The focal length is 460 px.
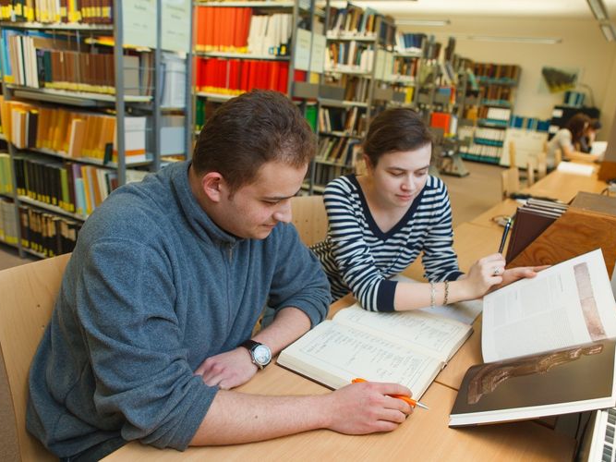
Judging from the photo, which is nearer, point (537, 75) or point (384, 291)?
point (384, 291)

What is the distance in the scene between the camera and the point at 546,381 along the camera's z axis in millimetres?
763

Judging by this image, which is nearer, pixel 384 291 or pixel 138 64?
pixel 384 291

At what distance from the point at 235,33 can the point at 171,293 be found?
3.60 m

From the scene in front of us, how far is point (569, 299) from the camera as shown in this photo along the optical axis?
98cm

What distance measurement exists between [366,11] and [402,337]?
457 centimetres

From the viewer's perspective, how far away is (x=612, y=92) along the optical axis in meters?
8.46

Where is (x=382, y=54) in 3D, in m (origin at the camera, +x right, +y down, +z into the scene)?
(0.79, -1.87, 4.86)

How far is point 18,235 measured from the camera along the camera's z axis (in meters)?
3.36

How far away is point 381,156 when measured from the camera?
4.63 feet

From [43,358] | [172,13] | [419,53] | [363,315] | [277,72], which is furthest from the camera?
[419,53]

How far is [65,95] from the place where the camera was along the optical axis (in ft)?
8.96

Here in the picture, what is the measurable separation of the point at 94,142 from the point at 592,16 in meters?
9.18

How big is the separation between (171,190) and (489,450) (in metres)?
0.75

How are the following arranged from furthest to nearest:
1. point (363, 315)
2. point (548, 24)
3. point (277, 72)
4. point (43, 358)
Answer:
point (548, 24) → point (277, 72) → point (363, 315) → point (43, 358)

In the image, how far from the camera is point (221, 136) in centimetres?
83

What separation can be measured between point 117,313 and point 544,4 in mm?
9050

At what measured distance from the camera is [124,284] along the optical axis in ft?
2.44

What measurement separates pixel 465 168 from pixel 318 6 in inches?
202

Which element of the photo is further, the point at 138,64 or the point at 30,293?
the point at 138,64

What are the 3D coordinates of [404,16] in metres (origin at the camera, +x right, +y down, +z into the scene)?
(2.05, -4.53, 9.69)

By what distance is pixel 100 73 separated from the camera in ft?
8.66

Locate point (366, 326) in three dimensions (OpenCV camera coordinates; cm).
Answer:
(15, 24, 115)
